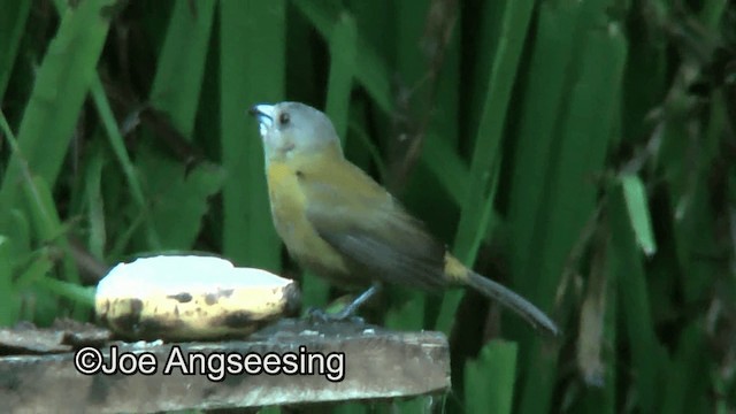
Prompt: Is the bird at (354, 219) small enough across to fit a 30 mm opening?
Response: No

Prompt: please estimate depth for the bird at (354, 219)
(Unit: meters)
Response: Approximately 1.019 m.

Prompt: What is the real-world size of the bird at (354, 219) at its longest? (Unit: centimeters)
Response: It measures roughly 17.1 cm.

